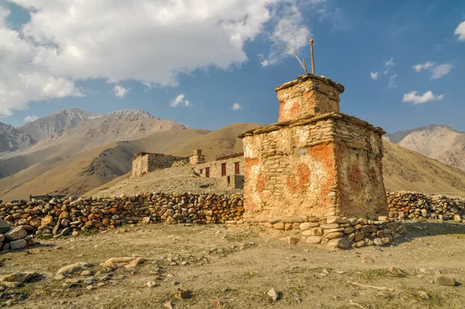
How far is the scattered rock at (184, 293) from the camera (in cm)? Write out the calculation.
Edges: (175, 292), (192, 295)
Real span ≈ 24.2 cm
Span in the image = sqrt((192 - 175)^2 + (295 - 292)^2) = 17 px
Focal length ≈ 270 px
Depth = focal length * real span / span in the image = 270 * 24.2 / 17 = 384.4 cm
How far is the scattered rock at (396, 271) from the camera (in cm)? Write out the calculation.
Edges: (387, 269), (405, 274)
Real span ≈ 33.1 cm
Span in the image = sqrt((405 - 387)^2 + (274 - 269)^2) = 19 px
Depth = focal length * real span / span in the image = 270 * 33.1 / 19 = 470.4 cm
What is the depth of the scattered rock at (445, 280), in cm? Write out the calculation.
Edges: (434, 279), (456, 281)
Real span ≈ 36.0 cm
Span in the image = sqrt((456 - 434)^2 + (281 - 279)^2) = 22 px
Depth = focal length * real span / span in the image = 270 * 36.0 / 22 = 441.8 cm
